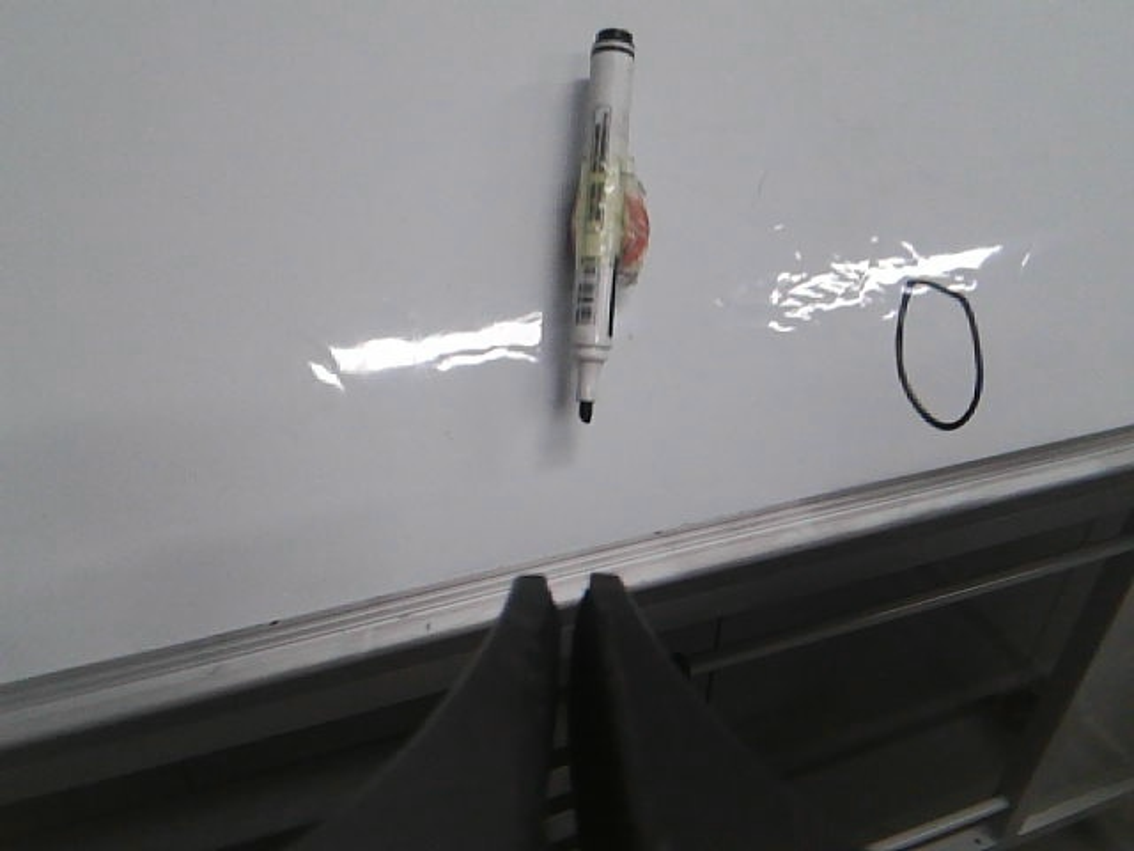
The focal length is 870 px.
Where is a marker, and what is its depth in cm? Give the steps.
Position in the image: (612, 54)
Edge pixels: (575, 223), (621, 227)
Size in the image = √((621 - 575)² + (227 - 223)²) = 46 px
True size ≈ 1.6 cm
Depth = focal length × true size / size in the image = 870 × 1.6 / 46 = 30.3 cm
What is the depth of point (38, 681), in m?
0.27
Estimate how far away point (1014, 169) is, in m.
0.37
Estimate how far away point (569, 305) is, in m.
0.32
